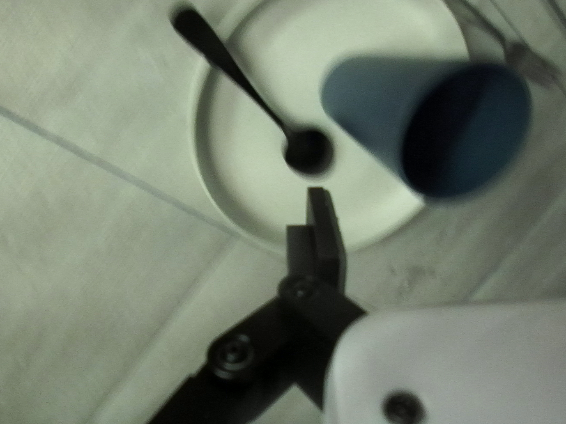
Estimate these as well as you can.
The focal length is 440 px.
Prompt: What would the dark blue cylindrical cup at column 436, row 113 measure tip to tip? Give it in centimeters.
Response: 12.9 cm

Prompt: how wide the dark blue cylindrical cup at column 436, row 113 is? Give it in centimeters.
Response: 7.9 cm

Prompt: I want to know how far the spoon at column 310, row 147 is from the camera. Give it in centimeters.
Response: 37.4 cm

